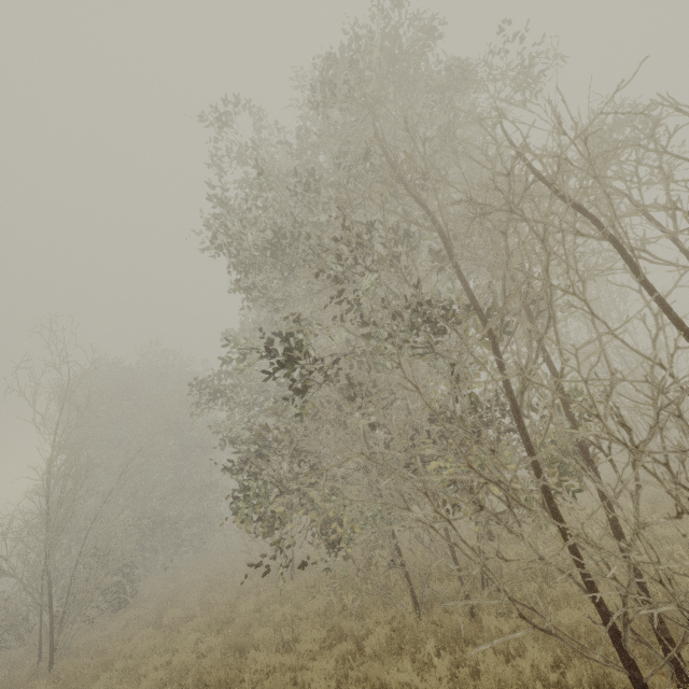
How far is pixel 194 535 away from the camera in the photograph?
24.1 metres

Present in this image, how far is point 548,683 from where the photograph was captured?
462cm

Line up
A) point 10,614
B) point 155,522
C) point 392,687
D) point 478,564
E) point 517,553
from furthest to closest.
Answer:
point 155,522 → point 10,614 → point 517,553 → point 392,687 → point 478,564

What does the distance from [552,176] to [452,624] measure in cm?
739

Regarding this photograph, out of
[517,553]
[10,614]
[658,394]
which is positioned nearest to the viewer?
[658,394]

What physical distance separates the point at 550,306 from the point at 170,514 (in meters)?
26.0

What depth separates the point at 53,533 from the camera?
40.2ft

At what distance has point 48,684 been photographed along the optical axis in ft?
32.0

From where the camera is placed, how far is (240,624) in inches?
362

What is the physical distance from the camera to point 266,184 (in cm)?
755

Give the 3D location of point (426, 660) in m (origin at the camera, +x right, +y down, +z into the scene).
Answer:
(1.38, 5.30, 5.77)

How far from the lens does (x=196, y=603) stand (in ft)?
44.0

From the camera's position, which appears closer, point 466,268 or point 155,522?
point 466,268

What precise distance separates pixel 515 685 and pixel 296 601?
303 inches

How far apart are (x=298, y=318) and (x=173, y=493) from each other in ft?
73.4

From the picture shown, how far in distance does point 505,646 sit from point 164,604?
48.3 feet

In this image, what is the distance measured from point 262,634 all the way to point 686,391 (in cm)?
965

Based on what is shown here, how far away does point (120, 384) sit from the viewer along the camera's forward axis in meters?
23.6

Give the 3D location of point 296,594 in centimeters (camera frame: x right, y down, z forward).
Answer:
(-150, 783, 1077)

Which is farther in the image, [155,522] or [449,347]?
[155,522]

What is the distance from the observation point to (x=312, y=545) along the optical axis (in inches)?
402

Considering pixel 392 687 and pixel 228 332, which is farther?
pixel 228 332

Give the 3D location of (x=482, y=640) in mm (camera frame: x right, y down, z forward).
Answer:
(2552, 5452, 6355)
